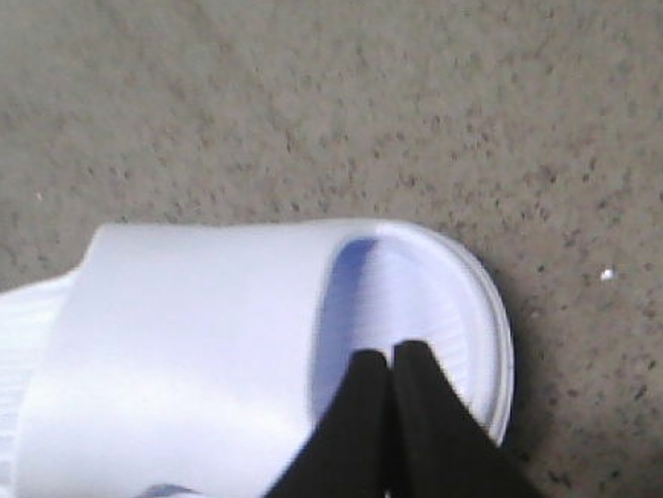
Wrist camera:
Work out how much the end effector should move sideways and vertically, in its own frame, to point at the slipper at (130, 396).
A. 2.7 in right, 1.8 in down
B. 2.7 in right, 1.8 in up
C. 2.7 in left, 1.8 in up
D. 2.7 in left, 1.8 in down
D.
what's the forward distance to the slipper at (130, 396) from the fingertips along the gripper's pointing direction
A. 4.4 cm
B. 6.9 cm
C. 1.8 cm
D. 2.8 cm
B.
